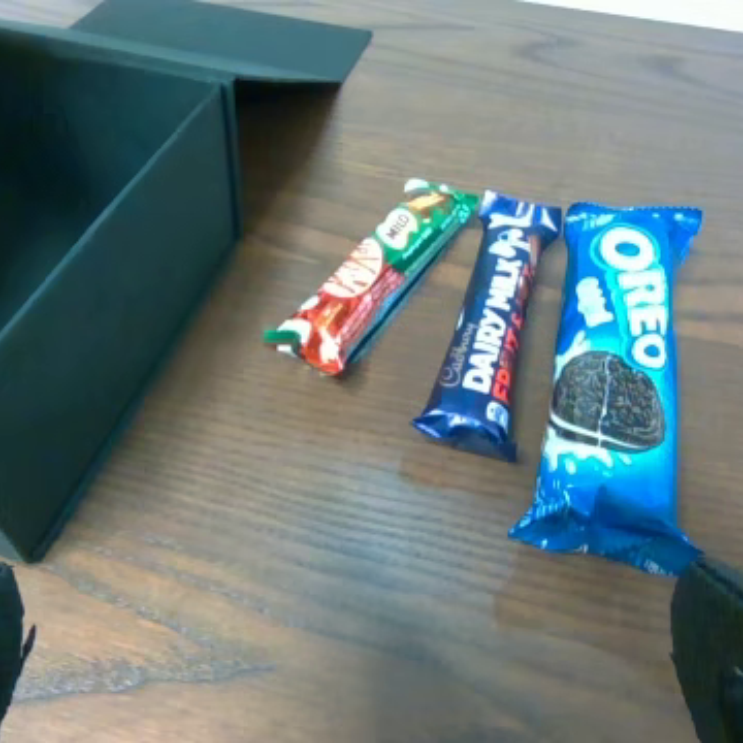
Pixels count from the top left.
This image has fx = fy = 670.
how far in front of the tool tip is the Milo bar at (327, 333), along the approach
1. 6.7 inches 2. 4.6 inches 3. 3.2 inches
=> 1
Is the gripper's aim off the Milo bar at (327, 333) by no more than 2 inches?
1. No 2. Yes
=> 2
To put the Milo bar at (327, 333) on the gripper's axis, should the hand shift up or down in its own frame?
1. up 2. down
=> 2
